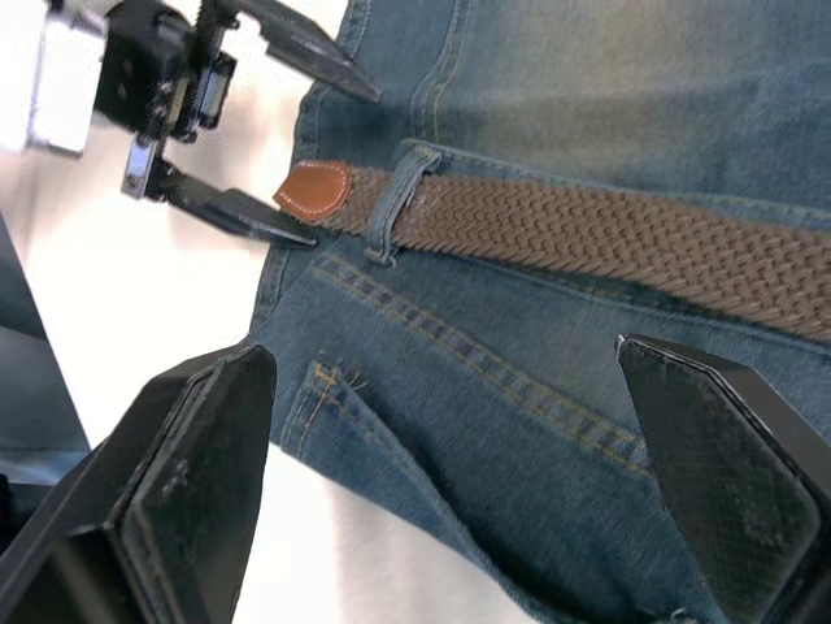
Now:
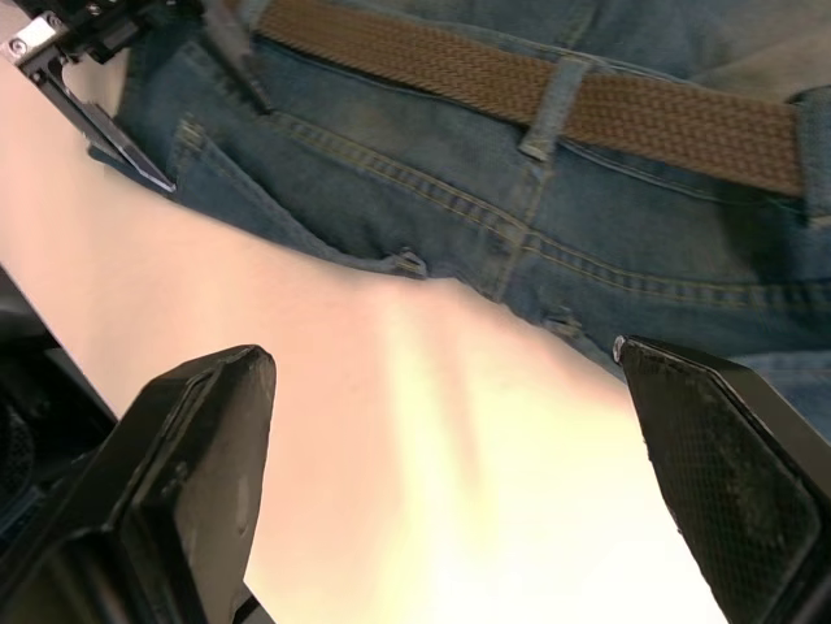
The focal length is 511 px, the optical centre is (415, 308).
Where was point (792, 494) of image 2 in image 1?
on the gripper
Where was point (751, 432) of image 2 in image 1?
on the gripper
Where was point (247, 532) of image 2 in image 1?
on the gripper
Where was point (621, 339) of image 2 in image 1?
on the gripper
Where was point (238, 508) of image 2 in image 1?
on the gripper
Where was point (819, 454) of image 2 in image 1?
on the gripper
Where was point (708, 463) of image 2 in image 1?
on the gripper
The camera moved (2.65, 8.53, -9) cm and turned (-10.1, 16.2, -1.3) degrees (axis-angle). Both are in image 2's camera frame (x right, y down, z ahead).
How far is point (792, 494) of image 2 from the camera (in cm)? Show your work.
Same point in image 1: it moves with the camera, so can't triangulate
Depth: about 5.7 cm
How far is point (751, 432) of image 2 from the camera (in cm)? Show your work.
Same point in image 1: it moves with the camera, so can't triangulate
Depth: about 6.3 cm
